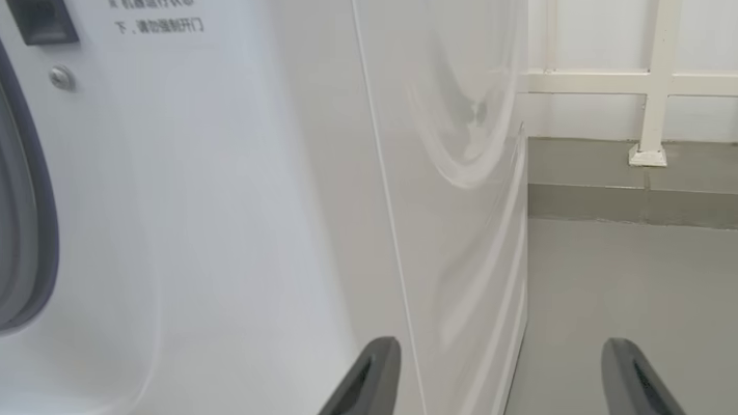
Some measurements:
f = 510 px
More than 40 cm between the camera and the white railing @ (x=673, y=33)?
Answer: Yes.
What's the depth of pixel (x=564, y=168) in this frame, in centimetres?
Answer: 104.9 cm.
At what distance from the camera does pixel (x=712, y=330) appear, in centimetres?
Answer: 64.8 cm.
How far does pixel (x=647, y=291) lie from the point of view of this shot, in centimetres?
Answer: 75.9 cm.
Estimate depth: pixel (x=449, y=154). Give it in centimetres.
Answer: 31.5 cm.
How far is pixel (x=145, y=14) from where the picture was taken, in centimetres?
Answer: 17.2 cm.
